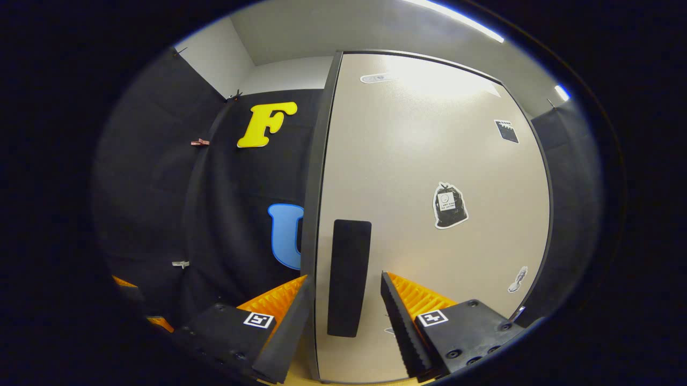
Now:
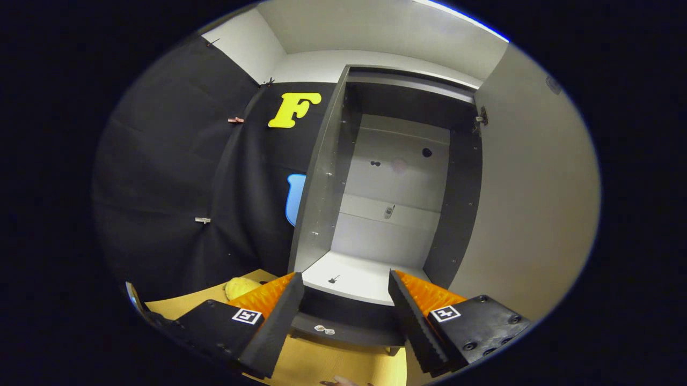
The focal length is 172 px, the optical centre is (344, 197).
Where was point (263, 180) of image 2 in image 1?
[239, 213]
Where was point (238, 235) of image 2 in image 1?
[223, 275]
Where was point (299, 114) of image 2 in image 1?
[273, 129]
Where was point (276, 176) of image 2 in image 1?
[252, 207]
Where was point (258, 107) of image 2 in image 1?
[225, 125]
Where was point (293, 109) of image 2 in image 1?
[265, 123]
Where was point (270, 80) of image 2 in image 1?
[238, 93]
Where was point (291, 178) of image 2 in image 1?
[272, 209]
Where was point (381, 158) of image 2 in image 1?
hidden
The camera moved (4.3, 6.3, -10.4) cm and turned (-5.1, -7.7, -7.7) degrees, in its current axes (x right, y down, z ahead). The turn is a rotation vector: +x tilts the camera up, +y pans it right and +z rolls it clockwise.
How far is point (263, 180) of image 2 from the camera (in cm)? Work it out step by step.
Match in image 1: (239, 213)
Lens distortion: too large to triangulate
Depth by eye ≈ 84.6 cm
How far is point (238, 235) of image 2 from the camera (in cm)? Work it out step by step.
Match in image 1: (223, 275)
Lens distortion: too large to triangulate
Depth by eye ≈ 85.2 cm
